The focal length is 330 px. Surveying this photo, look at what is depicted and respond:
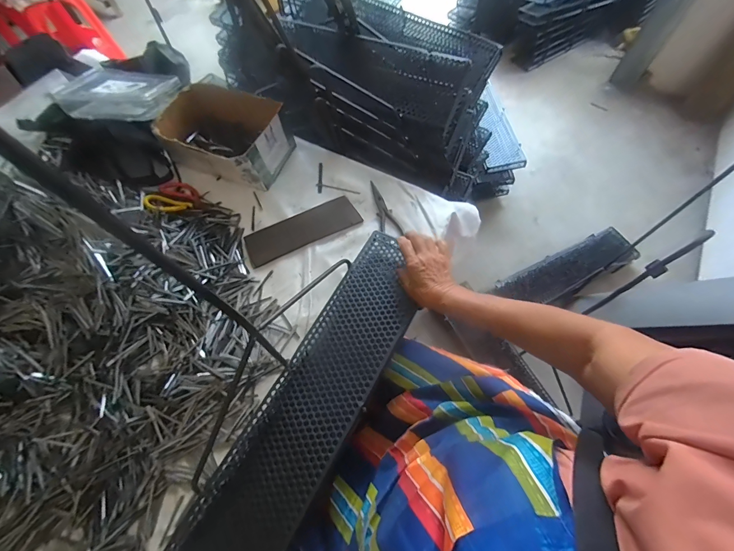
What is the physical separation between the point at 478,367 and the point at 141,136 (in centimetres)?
91.0

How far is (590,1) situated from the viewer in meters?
1.793

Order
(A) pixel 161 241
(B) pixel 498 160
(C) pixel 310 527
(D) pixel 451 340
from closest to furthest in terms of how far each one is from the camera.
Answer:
(C) pixel 310 527
(A) pixel 161 241
(D) pixel 451 340
(B) pixel 498 160

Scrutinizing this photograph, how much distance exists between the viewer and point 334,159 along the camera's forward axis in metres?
0.845

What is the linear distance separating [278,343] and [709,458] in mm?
580

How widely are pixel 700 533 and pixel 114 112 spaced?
1.092 meters

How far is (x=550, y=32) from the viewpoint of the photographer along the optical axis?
5.944ft

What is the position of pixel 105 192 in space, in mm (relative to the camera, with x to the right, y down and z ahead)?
(-586, -185, 750)

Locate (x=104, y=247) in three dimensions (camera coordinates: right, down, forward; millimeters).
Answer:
(-527, -57, 672)

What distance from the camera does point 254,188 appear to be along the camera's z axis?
32.13 inches

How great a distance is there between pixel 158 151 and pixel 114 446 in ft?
2.170

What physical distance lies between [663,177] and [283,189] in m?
1.749

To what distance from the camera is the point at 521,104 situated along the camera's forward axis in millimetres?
1705

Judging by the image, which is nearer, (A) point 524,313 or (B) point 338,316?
(A) point 524,313

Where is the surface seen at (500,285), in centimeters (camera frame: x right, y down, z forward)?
(48.0, 3.5, 120.6)

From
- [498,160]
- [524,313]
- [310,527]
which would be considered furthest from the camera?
[498,160]

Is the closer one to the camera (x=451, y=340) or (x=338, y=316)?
(x=338, y=316)

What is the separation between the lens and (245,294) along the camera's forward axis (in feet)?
2.255

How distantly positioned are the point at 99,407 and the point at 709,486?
77.8cm

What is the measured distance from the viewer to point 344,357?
557mm

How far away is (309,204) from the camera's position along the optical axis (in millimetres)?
790

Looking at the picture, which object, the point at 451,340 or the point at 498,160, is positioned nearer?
the point at 451,340

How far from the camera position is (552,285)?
1191 mm
